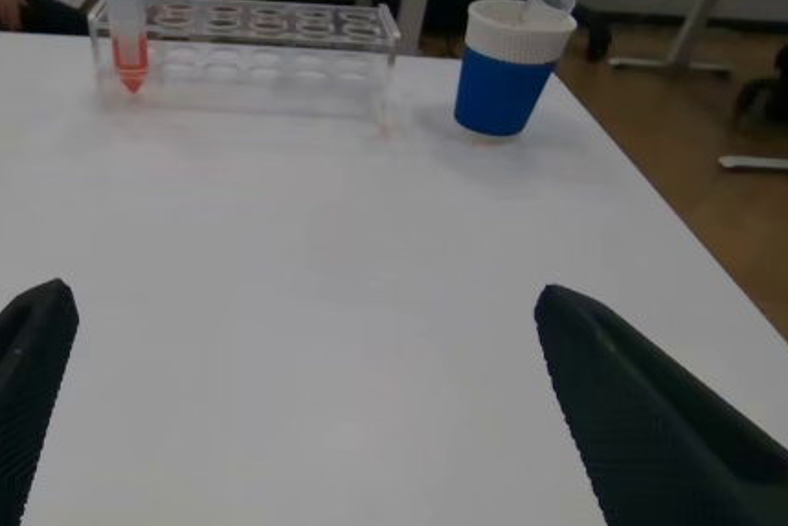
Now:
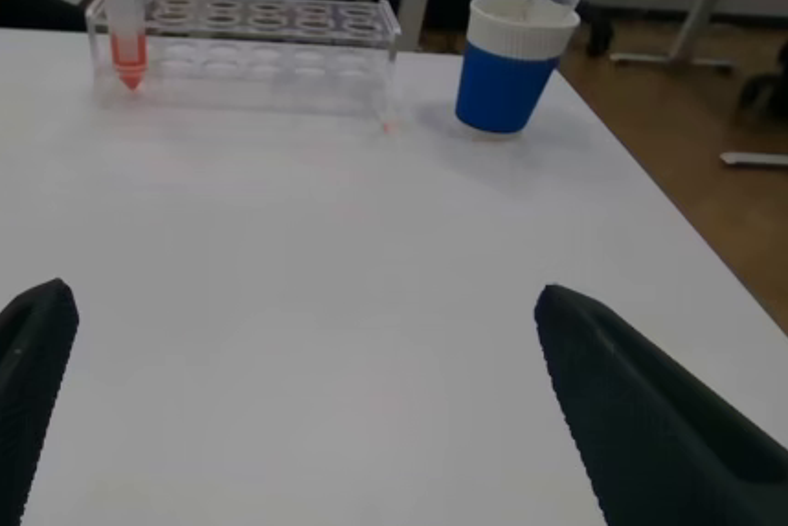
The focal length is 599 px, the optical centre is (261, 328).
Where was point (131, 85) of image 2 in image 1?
[132, 88]
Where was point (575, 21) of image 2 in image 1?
[572, 25]
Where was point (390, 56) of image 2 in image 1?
[389, 59]
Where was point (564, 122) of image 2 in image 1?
[562, 125]
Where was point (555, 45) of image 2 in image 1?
[552, 49]
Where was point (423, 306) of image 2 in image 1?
[422, 307]
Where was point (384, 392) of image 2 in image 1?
[384, 392]
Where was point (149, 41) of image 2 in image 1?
[151, 45]
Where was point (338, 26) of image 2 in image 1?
[338, 30]
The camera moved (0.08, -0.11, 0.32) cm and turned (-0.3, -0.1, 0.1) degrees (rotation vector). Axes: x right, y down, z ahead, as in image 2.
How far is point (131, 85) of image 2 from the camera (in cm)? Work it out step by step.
Match in image 1: (132, 88)
Lens distortion: small
With the camera's turn undone = (132, 88) rotated by (0.3, 0.1, -0.1) degrees = (132, 85)
Disparity in x = 132 - 131 = 1 px, too small to triangulate
Estimated depth ≈ 49.4 cm
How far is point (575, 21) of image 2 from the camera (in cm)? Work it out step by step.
Match in image 1: (572, 25)
Lens distortion: small
With the camera's turn undone = (572, 25) rotated by (0.3, 0.1, -0.1) degrees = (574, 20)
Disparity in x = 574 - 575 = -1 px, too small to triangulate
Estimated depth ≈ 43.1 cm
